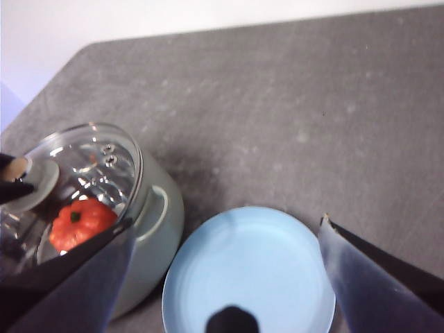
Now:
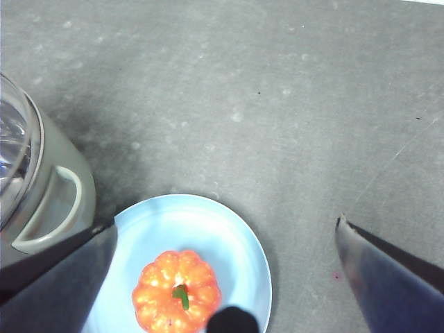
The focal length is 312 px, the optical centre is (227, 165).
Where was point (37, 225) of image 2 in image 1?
[138, 227]
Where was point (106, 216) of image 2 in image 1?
[193, 228]
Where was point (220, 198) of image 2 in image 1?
[288, 210]
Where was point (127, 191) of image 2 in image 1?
[210, 208]
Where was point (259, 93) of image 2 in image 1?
[323, 114]
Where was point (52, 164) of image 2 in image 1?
[148, 184]
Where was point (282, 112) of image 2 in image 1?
[347, 127]
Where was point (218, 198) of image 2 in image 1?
[286, 209]
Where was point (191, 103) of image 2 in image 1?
[261, 131]
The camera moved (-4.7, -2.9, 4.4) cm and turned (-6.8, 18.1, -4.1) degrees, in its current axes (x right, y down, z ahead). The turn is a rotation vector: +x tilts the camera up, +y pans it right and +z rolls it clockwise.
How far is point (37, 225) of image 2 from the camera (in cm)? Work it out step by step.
Same point in image 1: (138, 227)
Lens distortion: small
With the camera's turn undone = (138, 227) rotated by (6.8, -18.1, 4.1) degrees = (15, 184)
Disparity in y = 184 - 225 = -41 px
Pixels from centre = 184 - 165 = 19 px
Depth = (focal length · move down - pixels from centre · move ahead) / disparity = (312 · (-2.9) - 19 · 4.4) / (-41) = (-904.8 - 83.6) / (-41) = -988.4 / (-41) = 24.1 cm
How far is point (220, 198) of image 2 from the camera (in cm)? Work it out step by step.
Same point in image 1: (288, 210)
Lens distortion: small
With the camera's turn undone = (288, 210) rotated by (6.8, -18.1, 4.1) degrees = (186, 173)
Disparity in x = 186 - 220 = -34 px
Pixels from centre = 186 - 227 = -41 px
Depth = (focal length · move right - pixels from centre · move ahead) / disparity = (312 · (-4.7) - (-41) · 4.4) / (-34) = (-1466.4 - (-180.4)) / (-34) = -1286 / (-34) = 37.8 cm
